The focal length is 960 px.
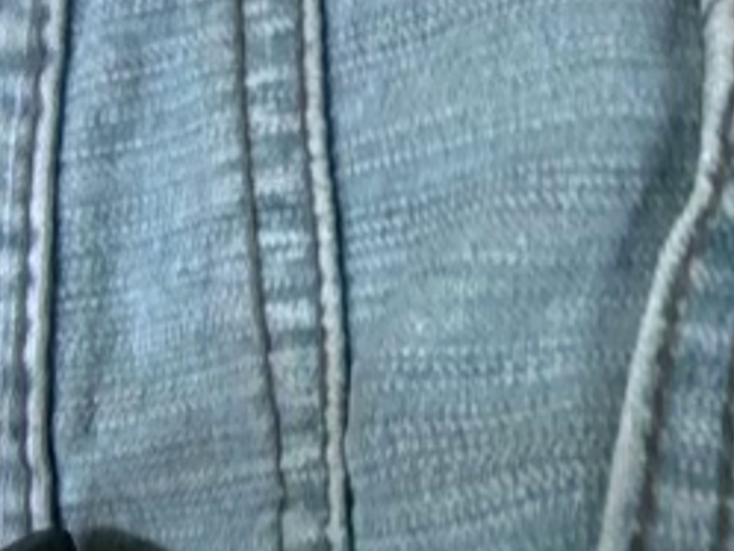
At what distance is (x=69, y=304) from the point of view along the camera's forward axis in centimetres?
11.0

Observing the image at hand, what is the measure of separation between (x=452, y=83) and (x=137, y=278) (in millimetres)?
39

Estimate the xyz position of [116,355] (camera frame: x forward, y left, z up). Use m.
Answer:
(0.107, 0.025, -0.008)

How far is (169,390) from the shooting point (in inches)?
4.07

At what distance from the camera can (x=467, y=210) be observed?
0.09 metres

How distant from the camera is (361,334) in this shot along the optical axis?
0.10 metres

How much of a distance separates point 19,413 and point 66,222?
0.02 metres

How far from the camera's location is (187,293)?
0.343 ft

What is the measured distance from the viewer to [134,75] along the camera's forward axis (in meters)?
0.11

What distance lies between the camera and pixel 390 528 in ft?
0.30

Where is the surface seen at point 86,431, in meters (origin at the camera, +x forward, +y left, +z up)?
(0.106, 0.028, -0.016)

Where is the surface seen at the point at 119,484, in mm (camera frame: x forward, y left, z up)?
(104, 24, -21)

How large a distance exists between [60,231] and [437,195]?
0.04 meters

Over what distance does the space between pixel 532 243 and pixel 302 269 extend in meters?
0.02

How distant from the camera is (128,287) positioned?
108mm

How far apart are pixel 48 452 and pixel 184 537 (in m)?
0.02

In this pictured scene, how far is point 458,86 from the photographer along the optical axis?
0.10m
